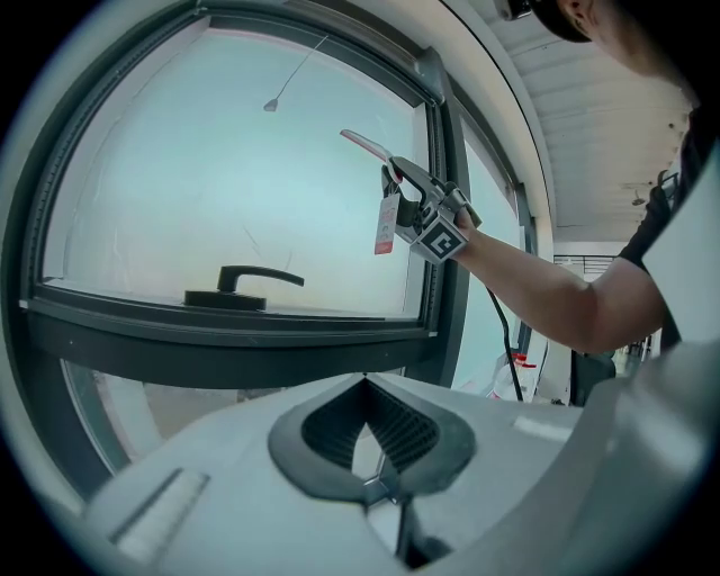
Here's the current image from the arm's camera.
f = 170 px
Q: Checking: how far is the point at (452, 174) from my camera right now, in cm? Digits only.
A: 37.3
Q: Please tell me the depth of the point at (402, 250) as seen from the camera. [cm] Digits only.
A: 41.5
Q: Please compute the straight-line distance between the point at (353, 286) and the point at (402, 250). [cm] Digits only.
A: 16.5
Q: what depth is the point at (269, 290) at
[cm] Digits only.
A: 25.4
